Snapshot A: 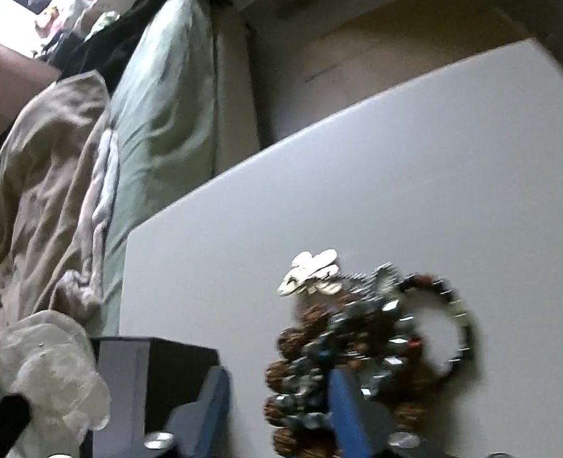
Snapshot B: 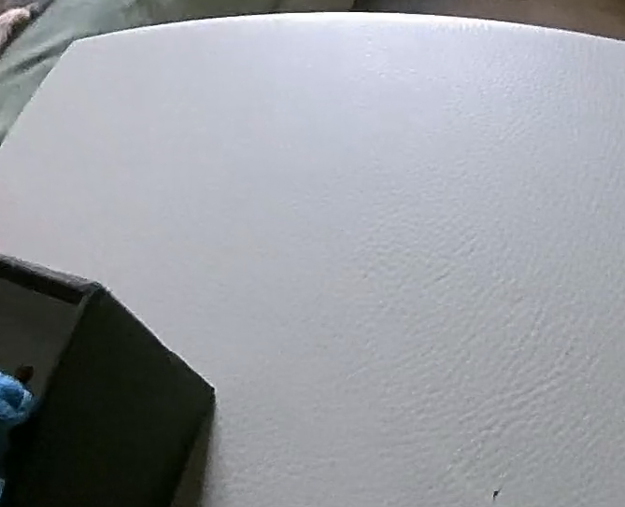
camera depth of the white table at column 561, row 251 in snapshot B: 14.2 centimetres
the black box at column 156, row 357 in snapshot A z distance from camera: 18.6 centimetres
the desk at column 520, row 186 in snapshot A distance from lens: 15.3 centimetres
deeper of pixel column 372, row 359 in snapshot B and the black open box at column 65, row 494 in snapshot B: pixel column 372, row 359 in snapshot B
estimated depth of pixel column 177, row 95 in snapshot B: 20.9 centimetres
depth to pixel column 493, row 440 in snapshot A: 11.4 centimetres
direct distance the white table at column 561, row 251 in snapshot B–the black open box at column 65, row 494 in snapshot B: 12.9 centimetres
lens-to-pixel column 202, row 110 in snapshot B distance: 20.1 centimetres
